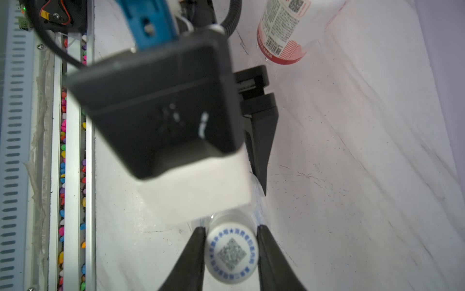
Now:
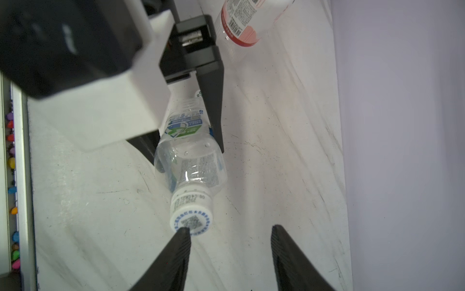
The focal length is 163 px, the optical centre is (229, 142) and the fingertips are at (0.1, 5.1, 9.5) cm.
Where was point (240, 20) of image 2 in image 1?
[279, 36]
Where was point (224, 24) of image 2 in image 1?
[261, 45]
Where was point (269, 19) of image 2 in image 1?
[319, 26]
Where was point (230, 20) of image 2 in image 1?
[267, 39]
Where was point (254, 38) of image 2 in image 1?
[300, 52]
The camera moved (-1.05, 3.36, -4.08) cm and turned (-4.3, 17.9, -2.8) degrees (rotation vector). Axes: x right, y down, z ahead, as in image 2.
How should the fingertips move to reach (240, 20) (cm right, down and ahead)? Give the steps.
In image 1: (279, 36)
Lens distortion: small
With the camera's turn undone = (279, 36) rotated by (4.3, -17.9, 2.8) degrees = (233, 25)
Shift in x = 233 − 240 = -7 px, too small to triangulate
Depth ≈ 22.2 cm
Right of the camera ≈ 1.5 cm
Down from the camera ≈ -15.5 cm
From the fingertips = (right, down, depth) − fingertips = (1.5, -15.5, 22.2) − (0.1, 5.1, 9.5) = (1.4, -20.6, 12.7) cm
If I closed now, would that point be between the fingertips? no
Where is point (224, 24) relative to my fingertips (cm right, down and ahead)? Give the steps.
In image 1: (261, 45)
Lens distortion: small
With the camera's turn undone = (261, 45) rotated by (4.3, -17.9, 2.8) degrees = (215, 30)
Shift in x = 215 − 224 = -9 px, too small to triangulate
Depth ≈ 24.7 cm
Right of the camera ≈ -0.8 cm
Down from the camera ≈ -16.7 cm
From the fingertips = (right, down, depth) − fingertips = (-0.8, -16.7, 24.7) − (0.1, 5.1, 9.5) = (-0.9, -21.8, 15.2) cm
If I closed now, would that point be between the fingertips? no
